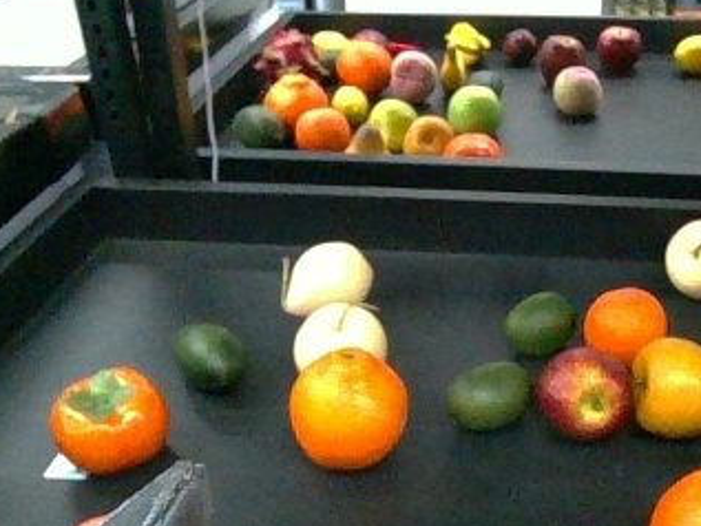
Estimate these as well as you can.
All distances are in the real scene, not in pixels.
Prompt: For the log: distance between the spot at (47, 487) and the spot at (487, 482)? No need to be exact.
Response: Close to 37 centimetres.

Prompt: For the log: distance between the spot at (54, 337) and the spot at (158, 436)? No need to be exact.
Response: Close to 28 centimetres.

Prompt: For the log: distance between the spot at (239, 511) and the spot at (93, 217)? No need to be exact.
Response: Close to 57 centimetres.

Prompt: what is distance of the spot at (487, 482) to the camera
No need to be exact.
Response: Roughly 72 centimetres.

